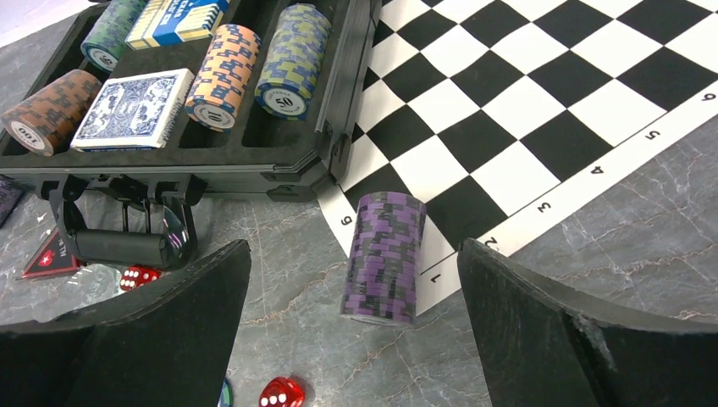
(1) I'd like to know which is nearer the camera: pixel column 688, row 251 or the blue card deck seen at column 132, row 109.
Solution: It's pixel column 688, row 251.
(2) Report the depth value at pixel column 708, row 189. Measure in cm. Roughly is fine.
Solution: It's about 19 cm away.
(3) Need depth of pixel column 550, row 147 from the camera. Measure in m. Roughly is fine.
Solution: Roughly 0.22 m.
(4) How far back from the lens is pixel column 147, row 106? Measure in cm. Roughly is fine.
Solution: Its depth is about 27 cm.
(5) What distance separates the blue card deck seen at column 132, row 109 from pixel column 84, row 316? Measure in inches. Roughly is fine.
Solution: My estimate is 10 in.
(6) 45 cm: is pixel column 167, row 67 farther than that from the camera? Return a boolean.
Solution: false
